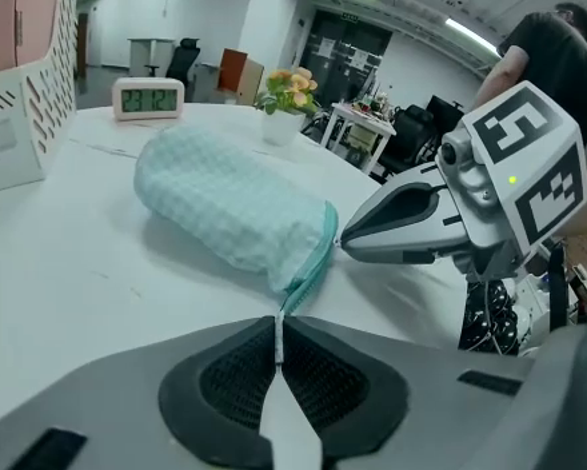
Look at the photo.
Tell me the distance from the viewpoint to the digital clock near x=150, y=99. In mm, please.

271 mm.

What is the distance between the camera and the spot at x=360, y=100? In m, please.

2.134 m.

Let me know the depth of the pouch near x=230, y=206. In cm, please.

14.2 cm.

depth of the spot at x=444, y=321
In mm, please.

187 mm.

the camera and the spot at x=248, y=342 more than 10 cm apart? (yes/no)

No.

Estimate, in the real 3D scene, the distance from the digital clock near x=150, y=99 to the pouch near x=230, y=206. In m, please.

0.341 m.

